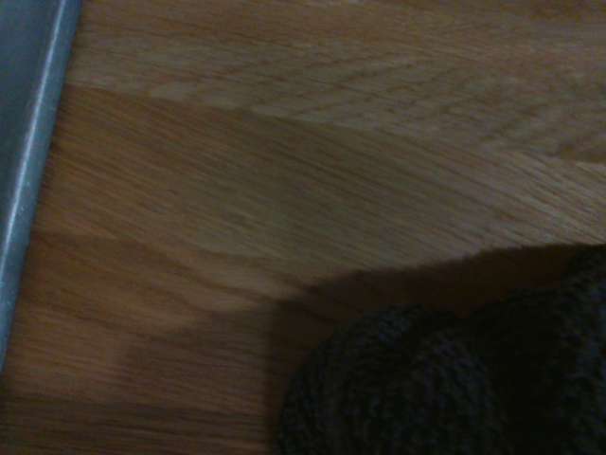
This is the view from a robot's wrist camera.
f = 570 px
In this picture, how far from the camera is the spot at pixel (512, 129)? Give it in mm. I'd say 217 mm.
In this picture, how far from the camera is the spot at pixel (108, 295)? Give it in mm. I'd say 188 mm.
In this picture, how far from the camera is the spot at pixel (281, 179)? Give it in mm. I'd say 202 mm.
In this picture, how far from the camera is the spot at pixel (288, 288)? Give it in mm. I'd say 195 mm.
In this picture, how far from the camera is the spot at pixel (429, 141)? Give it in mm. I'd say 212 mm.
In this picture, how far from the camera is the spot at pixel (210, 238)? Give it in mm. I'd say 196 mm.
